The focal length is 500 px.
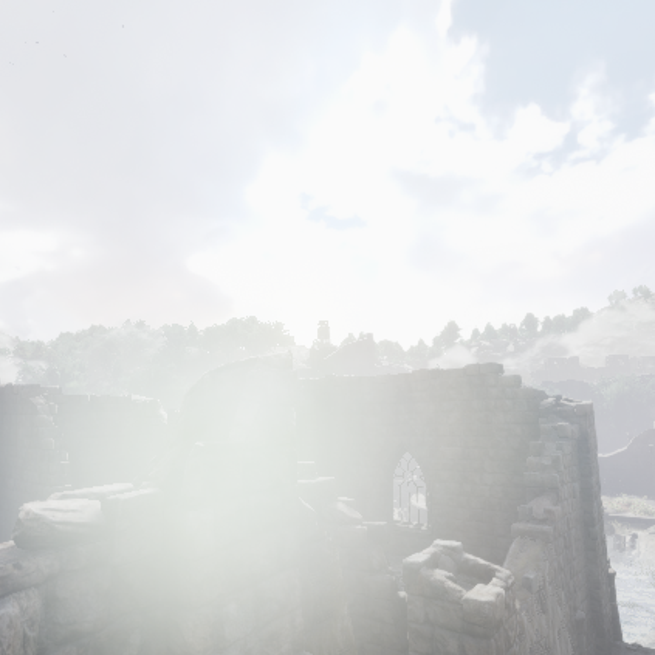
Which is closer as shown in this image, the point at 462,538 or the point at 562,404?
the point at 562,404

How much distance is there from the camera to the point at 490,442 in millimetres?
17567

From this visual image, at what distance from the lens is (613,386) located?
76878 millimetres

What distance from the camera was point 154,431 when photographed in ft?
84.3

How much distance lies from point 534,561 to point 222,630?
10380 millimetres

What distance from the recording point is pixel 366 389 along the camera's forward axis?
20.6 metres

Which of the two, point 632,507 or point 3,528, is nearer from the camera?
point 3,528

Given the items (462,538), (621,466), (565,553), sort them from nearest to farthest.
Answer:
(565,553)
(462,538)
(621,466)

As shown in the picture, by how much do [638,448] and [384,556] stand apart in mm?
49760

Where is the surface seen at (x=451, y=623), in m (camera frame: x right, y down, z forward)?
(1.90, 4.69, 7.73)

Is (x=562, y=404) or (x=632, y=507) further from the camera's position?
(x=632, y=507)

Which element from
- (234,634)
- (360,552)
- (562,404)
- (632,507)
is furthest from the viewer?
(632,507)

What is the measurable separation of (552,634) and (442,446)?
7529 millimetres

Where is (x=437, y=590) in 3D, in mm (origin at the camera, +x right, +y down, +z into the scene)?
(1726, 4283, 7924)

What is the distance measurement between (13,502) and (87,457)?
488 centimetres

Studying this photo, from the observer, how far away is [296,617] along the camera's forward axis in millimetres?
4231

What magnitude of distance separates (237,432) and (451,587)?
5679 mm

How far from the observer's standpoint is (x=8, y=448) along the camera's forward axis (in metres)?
18.6

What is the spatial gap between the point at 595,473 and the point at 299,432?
1141cm

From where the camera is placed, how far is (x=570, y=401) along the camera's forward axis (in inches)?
673

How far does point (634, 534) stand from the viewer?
3723 centimetres

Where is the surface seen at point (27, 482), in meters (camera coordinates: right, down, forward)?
(-11.27, 5.89, 17.16)

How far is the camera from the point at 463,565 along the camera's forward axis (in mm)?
8871
